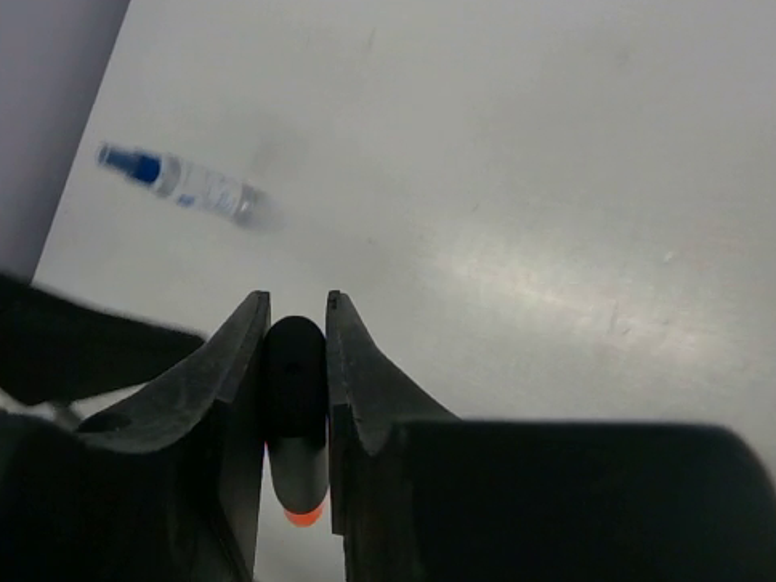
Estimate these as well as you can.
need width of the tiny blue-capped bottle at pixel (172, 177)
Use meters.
roughly 0.030 m
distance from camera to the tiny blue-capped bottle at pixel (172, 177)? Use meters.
roughly 0.440 m
